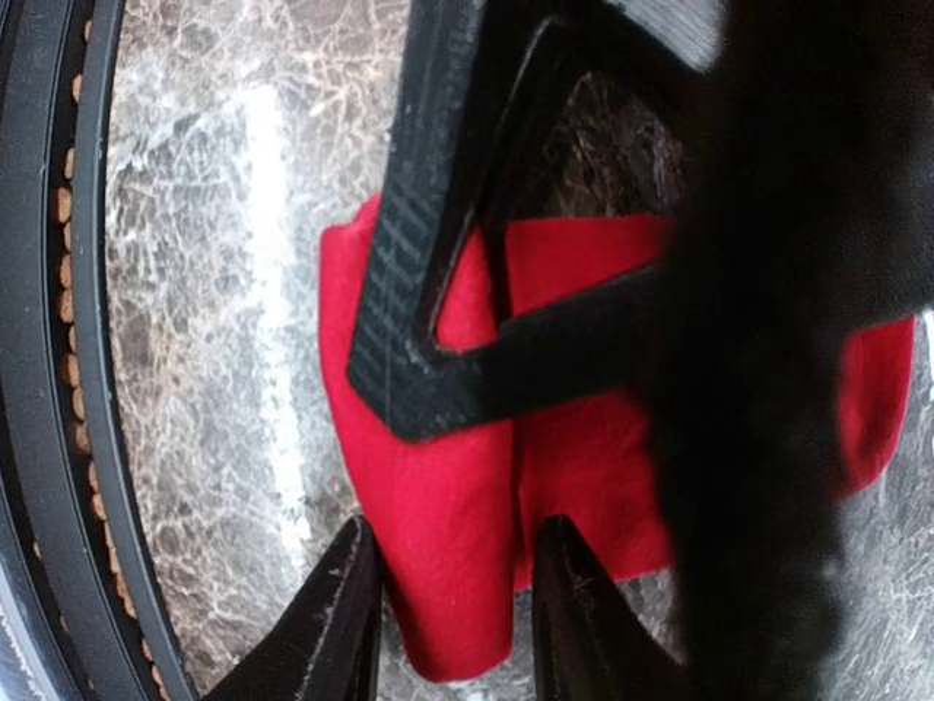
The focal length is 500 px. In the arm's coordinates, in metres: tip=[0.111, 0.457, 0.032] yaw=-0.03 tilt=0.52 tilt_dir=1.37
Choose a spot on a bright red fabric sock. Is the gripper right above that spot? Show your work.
Bright red fabric sock: pixel (440, 503)
Spot straight below the gripper: (458, 530)
Offset right in the picture ~ -0.003 m
Offset up in the picture ~ 0.006 m
Picture right, in the arm's axes = (cos(yaw), sin(yaw)) = (cos(-0.03), sin(-0.03)) = (1.000, -0.030)
Picture up, in the arm's axes = (-sin(yaw), cos(yaw)) = (0.030, 1.000)
Move = offset right * picture right + offset up * picture up = -0.003 * (1.000, -0.030) + 0.006 * (0.030, 1.000) = (-0.003, 0.006) m
Target = tip + move = (0.111, 0.457) + (-0.003, 0.006) = (0.108, 0.463) m
Distance to move = sqrt((-0.003)**2 + 0.006**2) = 0.007 m
Lined up (within 0.02 m)? 0.007 < 0.02, so yes
